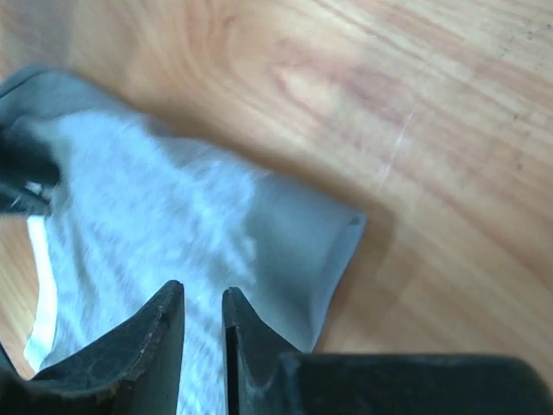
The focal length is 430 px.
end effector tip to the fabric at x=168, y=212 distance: 5 cm
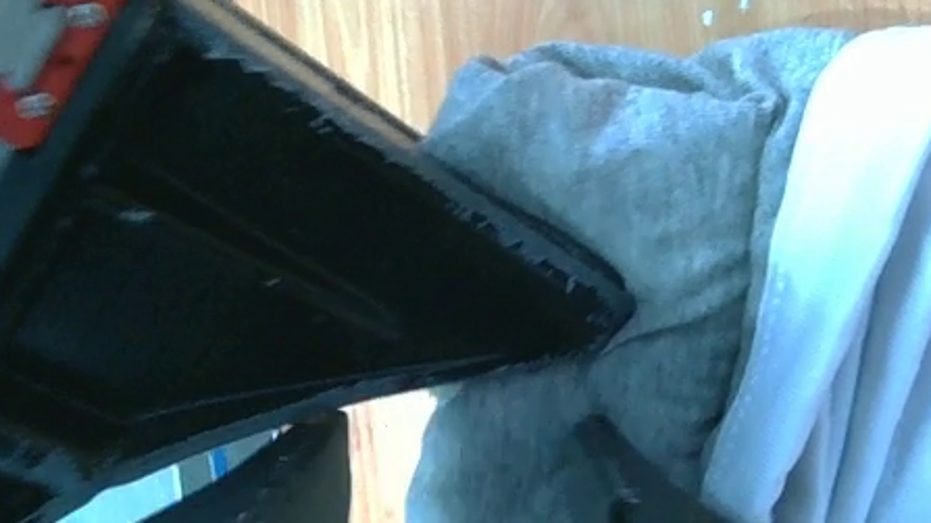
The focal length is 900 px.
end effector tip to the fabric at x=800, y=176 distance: 7 cm
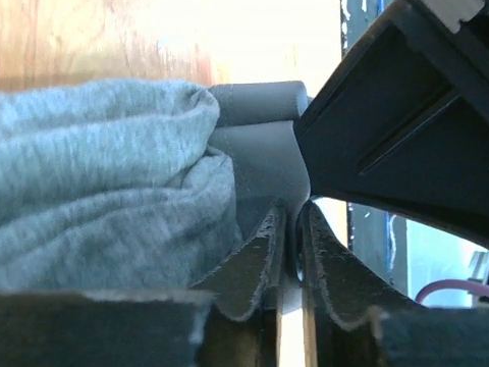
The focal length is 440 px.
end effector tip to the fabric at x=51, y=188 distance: 8 cm
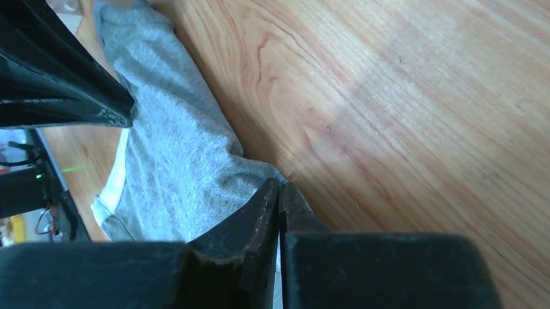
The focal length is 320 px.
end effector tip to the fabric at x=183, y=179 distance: 7 cm
